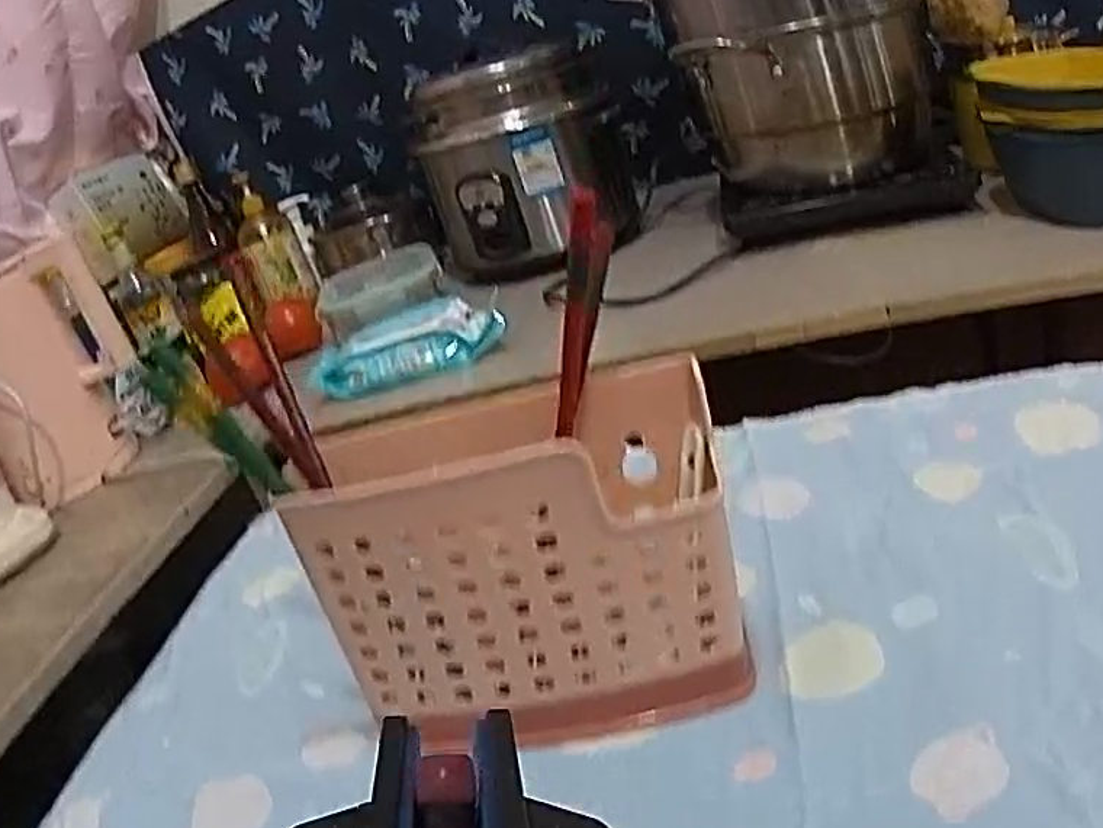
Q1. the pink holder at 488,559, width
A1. 0.180 meters

